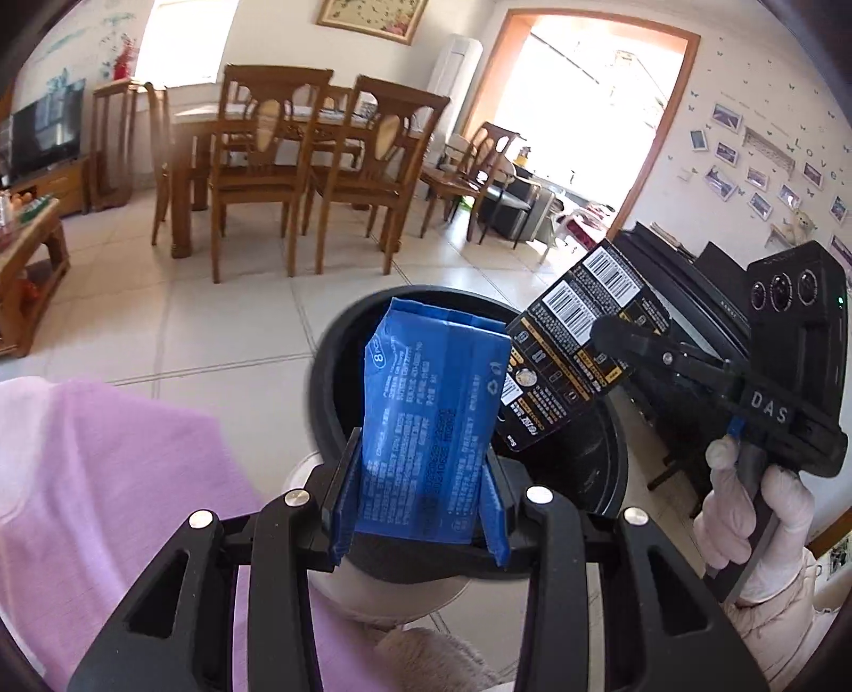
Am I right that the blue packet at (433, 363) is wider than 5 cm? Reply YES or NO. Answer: NO
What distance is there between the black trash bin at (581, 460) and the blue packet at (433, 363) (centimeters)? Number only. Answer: 24.8
